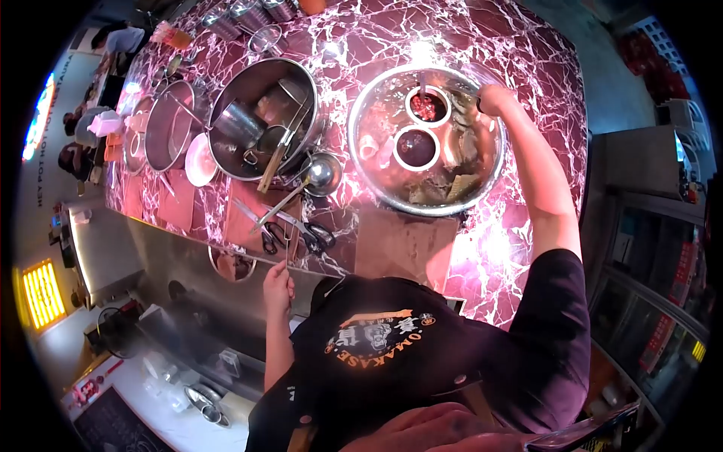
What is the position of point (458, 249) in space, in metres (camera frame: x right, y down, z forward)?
(0.253, 0.051, 0.618)

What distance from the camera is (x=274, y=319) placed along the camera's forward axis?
456 millimetres

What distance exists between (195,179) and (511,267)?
1.060 m

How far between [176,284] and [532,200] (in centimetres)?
250.2

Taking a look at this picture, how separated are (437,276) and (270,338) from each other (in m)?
0.470

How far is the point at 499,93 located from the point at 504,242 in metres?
0.427

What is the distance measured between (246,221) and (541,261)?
749 mm

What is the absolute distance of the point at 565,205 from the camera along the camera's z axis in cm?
26.2

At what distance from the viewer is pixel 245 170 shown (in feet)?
2.078

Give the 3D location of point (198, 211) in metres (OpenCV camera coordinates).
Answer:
(-0.618, -0.073, 0.673)

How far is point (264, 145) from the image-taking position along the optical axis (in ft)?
2.110

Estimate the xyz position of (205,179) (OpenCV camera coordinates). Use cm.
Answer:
(-52.6, -16.5, 59.6)

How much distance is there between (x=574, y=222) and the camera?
25.1 cm

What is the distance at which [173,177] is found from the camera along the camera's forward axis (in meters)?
0.656

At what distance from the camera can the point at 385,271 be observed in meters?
0.644

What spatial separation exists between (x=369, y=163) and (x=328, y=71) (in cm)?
31.6

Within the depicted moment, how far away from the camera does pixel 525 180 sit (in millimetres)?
322

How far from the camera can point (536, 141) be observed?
0.969ft

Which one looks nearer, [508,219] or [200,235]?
[508,219]
